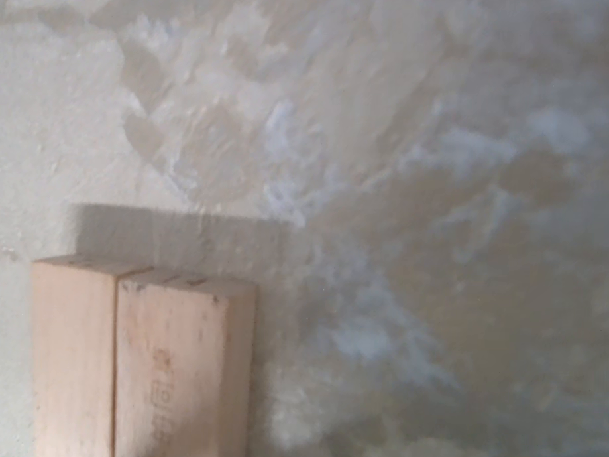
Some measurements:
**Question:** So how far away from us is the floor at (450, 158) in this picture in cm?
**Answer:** About 8.2 cm

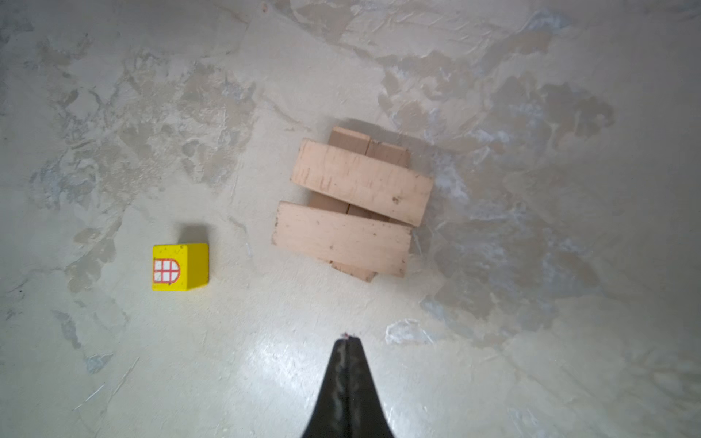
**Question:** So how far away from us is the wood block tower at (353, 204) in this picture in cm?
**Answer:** About 14.6 cm

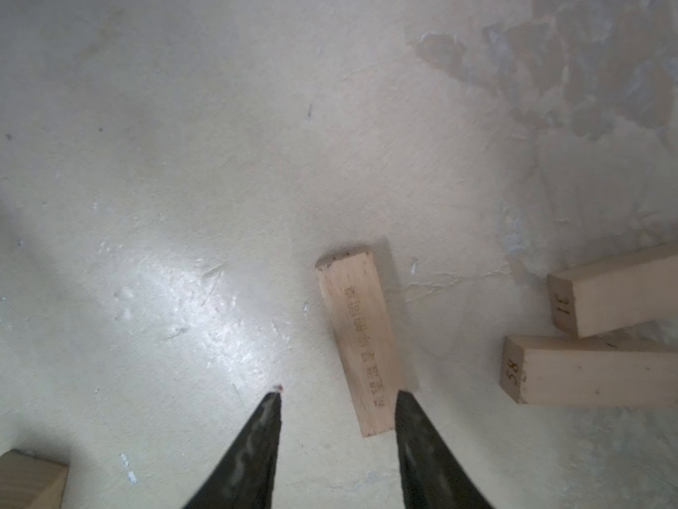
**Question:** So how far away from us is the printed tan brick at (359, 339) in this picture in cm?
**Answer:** About 12.2 cm

